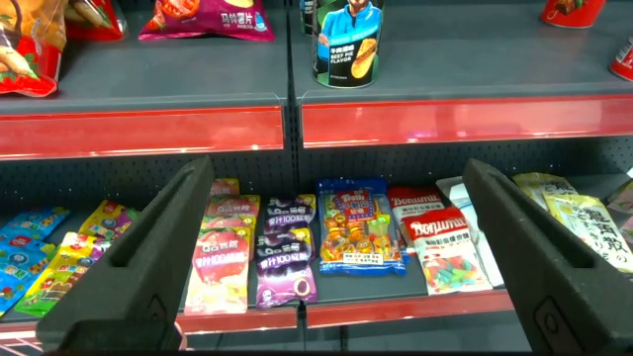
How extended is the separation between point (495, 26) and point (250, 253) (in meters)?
0.563

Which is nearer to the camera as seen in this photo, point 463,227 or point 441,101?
point 441,101

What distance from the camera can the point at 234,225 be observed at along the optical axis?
665 mm

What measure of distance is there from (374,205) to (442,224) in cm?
14.5

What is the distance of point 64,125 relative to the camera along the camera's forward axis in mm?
285

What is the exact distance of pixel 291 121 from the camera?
30.1cm

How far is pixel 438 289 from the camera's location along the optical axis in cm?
60.2

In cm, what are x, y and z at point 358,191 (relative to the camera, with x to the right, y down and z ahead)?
(9.3, 1.3, 73.0)

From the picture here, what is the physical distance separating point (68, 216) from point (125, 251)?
2.746ft

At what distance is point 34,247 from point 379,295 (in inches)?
28.71

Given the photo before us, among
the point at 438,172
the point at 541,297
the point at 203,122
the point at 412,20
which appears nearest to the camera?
the point at 541,297

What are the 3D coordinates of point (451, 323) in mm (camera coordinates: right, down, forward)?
(402, 415, 961)

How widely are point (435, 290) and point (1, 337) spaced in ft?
2.544

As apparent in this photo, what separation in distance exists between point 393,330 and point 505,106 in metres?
0.817

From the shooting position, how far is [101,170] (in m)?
0.693

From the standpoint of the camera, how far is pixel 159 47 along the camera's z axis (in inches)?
15.52

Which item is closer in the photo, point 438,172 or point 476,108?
point 476,108

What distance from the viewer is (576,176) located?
833mm

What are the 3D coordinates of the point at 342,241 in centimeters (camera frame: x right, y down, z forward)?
(5.0, 11.2, 63.8)

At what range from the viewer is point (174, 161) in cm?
69.9

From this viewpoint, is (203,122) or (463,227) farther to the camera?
(463,227)

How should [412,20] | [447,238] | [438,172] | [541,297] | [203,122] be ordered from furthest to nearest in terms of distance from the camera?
[438,172], [447,238], [412,20], [203,122], [541,297]

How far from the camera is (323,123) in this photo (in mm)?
293
